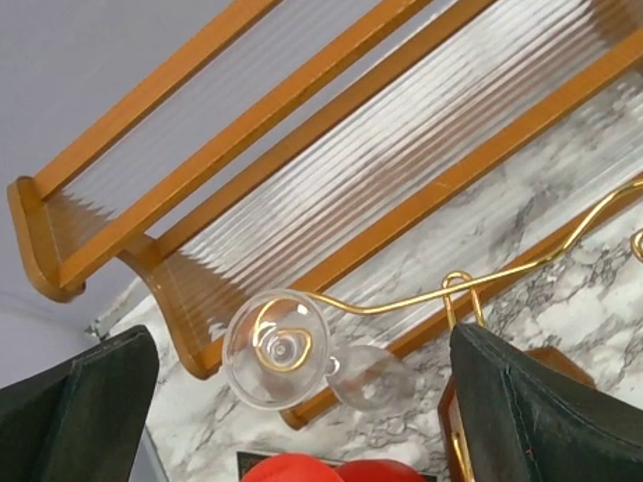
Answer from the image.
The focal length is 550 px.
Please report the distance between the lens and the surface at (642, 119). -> 52.1 centimeters
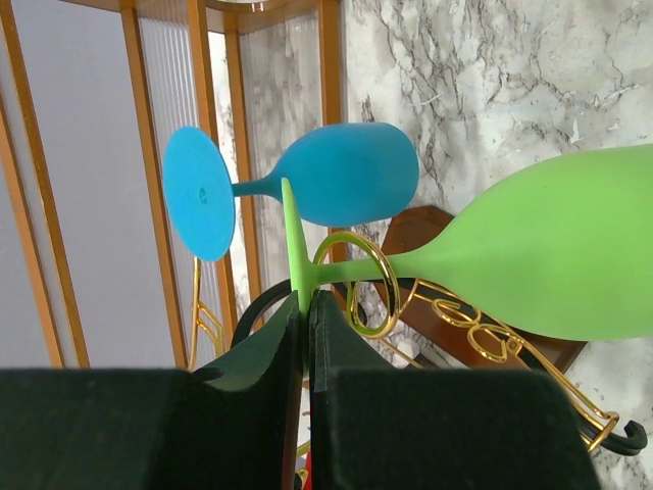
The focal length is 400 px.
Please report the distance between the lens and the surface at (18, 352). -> 51.9 centimeters
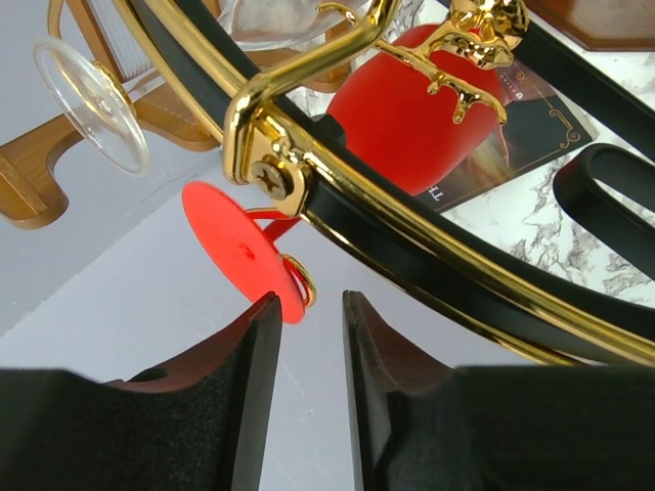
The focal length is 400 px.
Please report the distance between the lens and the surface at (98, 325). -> 51.2 centimeters
